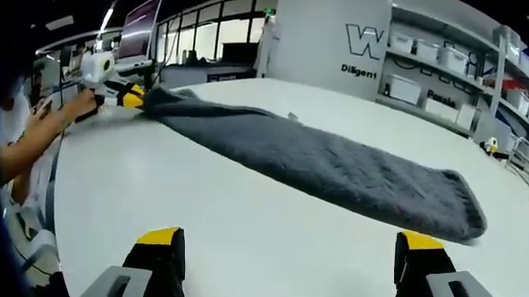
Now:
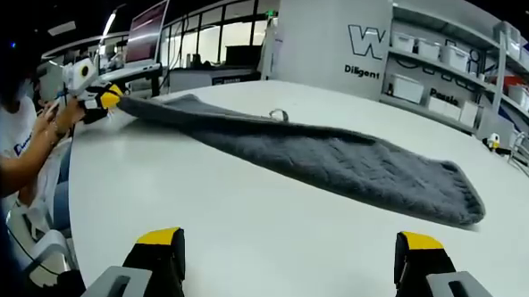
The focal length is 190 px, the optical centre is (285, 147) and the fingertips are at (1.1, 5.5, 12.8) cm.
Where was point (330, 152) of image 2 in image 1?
[325, 156]
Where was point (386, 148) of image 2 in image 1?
[385, 154]
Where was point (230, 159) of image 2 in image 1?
[224, 160]
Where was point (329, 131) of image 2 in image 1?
[323, 134]
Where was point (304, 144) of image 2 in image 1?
[297, 147]
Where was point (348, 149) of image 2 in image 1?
[345, 153]
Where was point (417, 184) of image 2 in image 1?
[417, 194]
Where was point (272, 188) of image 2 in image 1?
[268, 192]
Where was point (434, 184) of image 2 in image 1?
[435, 194]
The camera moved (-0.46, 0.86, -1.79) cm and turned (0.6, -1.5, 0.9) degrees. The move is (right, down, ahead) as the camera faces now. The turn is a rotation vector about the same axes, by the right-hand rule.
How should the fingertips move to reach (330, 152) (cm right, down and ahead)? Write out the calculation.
In image 1: (325, 156)
Lens distortion: small
Corrected for the turn = (325, 156) rotated by (-0.6, 1.5, -0.9) degrees = (330, 157)
Parallax in y = 157 - 152 = 5 px, too small to triangulate
Depth by eye ~ 28.7 cm
Right of the camera = (x - centre x) * depth / focal length = (330 - 285) * 28.7 / 190 = 6.8 cm
Down from the camera = (y - centre y) * depth / focal length = (152 - 147) * 28.7 / 190 = 0.8 cm
Offset = (right, down, depth) - fingertips = (6.8, 0.8, 28.7) - (1.1, 5.5, 12.8) = (5.7, -4.7, 15.9) cm
If I closed now, would that point be between the fingertips? no
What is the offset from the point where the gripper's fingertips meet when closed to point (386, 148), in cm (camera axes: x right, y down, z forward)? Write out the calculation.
In image 1: (385, 154)
Lens distortion: too large to triangulate
Depth by eye ~ 30.6 cm
Right of the camera ~ 18.0 cm
Down from the camera ~ 0.1 cm
Offset = (right, down, depth) - fingertips = (18.0, 0.1, 30.6) - (1.1, 5.5, 12.8) = (16.9, -5.4, 17.8) cm
If I closed now, would that point be between the fingertips? no
